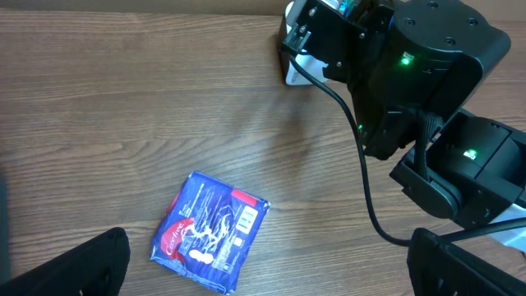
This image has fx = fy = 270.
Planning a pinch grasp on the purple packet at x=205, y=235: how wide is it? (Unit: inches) 4.6 in
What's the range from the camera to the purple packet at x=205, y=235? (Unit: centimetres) 33.9 cm
